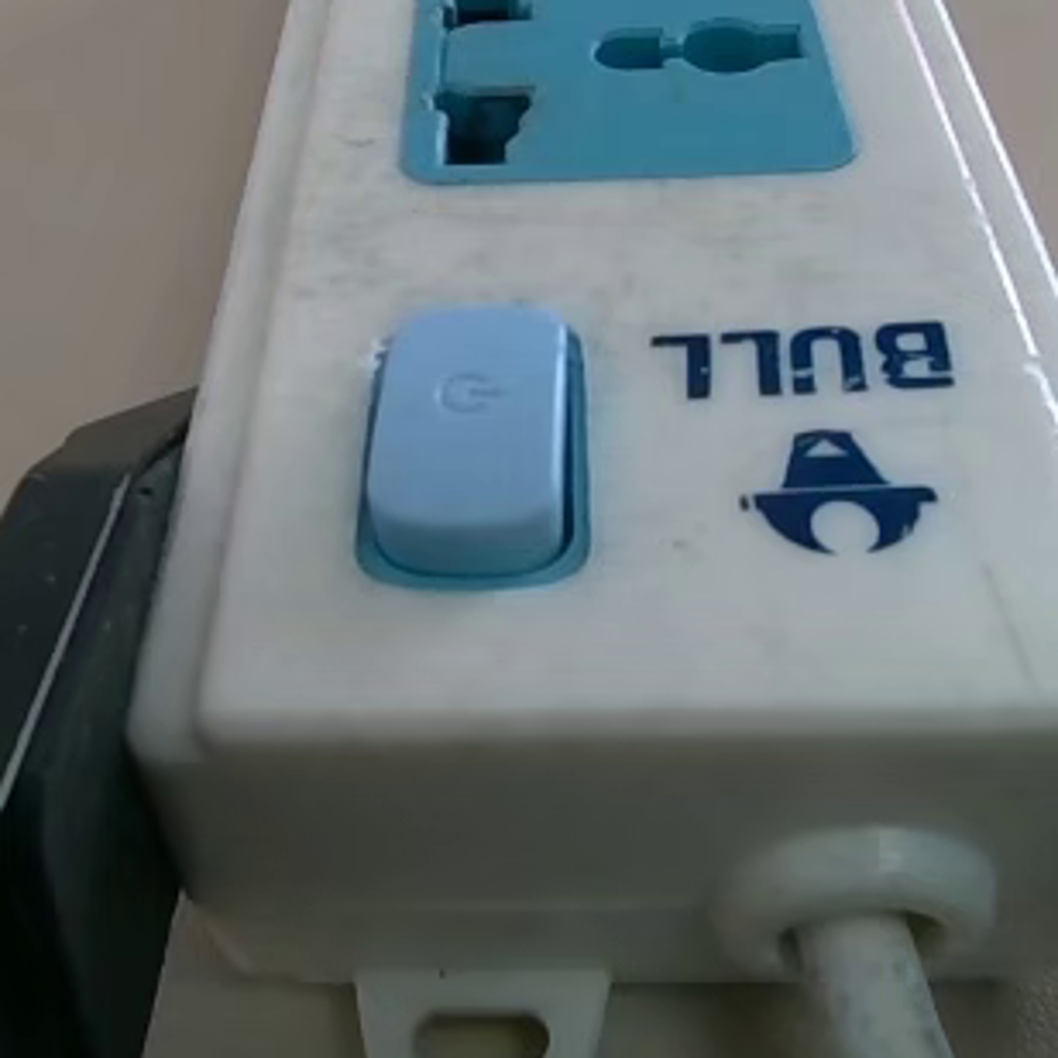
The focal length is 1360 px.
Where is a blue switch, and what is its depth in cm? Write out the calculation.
Location: (475, 407)
Edges: (369, 444), (571, 444)
Span in pixels = 571 - 369 = 202 px
Real span ≈ 1.1 cm
Distance from the camera = focal length · real span / span in pixels = 1360 · 1.1 / 202 = 7.4 cm
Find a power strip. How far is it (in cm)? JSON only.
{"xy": [674, 589], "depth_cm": 7.1}
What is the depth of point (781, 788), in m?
0.07
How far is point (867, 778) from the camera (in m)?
0.07
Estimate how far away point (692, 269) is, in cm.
8.8
